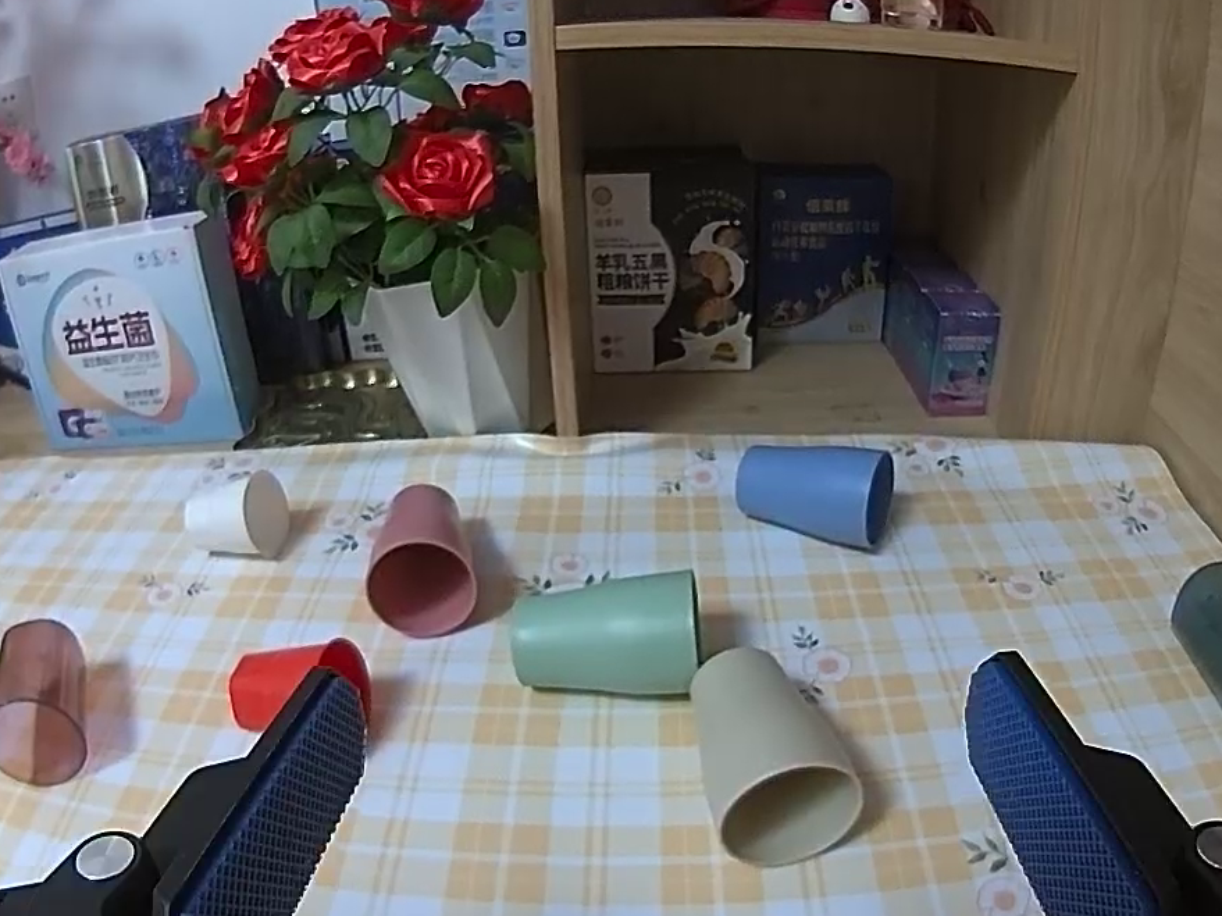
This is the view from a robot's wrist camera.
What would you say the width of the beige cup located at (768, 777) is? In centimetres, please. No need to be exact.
7 cm
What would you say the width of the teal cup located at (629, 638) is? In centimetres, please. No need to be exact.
6 cm
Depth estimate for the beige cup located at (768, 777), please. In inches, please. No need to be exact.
14 in
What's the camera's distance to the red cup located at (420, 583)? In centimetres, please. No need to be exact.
56 cm
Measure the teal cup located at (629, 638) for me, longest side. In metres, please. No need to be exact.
0.11 m
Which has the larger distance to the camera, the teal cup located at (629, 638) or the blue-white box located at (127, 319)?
the blue-white box
